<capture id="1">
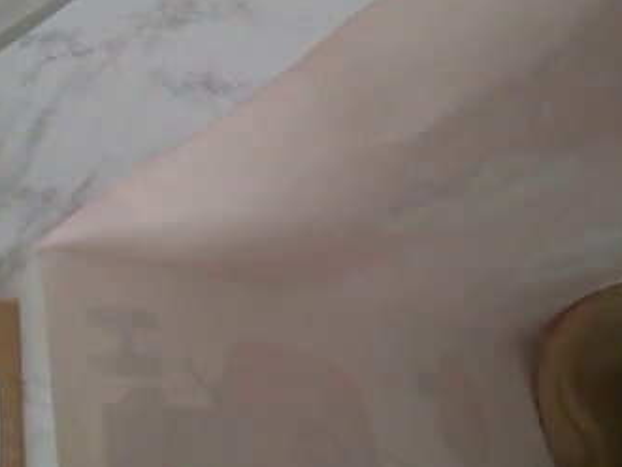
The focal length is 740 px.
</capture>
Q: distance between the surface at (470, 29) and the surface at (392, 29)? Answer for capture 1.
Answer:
1.0 cm
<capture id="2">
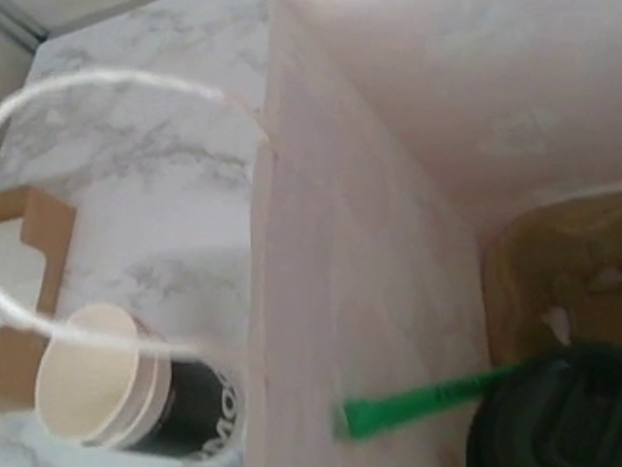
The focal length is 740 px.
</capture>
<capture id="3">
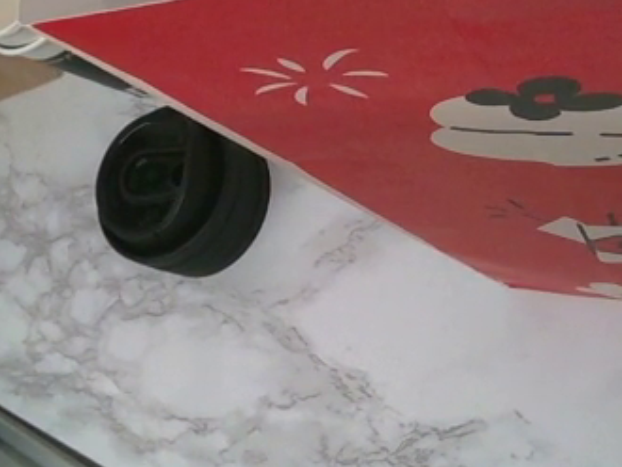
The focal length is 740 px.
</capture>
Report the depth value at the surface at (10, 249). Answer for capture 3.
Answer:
49.9 cm
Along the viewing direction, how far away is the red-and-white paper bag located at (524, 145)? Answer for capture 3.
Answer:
13.0 cm
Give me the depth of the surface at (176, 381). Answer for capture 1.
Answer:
13.9 cm
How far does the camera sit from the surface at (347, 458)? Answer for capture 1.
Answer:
17.8 cm
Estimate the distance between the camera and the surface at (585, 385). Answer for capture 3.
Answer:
30.3 cm
